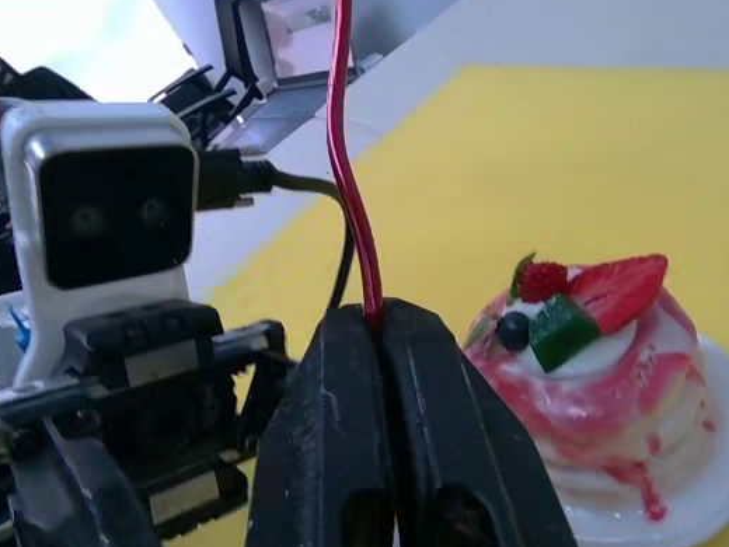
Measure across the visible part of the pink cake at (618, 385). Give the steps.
True span ≈ 9.6 cm
Edges: (537, 263), (683, 482)
Span in the image = √((683 − 537)² + (482 − 263)²) = 263 px
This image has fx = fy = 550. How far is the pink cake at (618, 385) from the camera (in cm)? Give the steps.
Distance from the camera = focal length × true span / span in the image = 550 × 9.6 / 263 = 20.1 cm
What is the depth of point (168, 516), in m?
0.14
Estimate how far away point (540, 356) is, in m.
0.20
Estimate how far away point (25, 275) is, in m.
0.15
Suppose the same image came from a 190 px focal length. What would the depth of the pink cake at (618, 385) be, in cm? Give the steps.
Distance from the camera = focal length × true span / span in the image = 190 × 9.6 / 263 = 6.9 cm
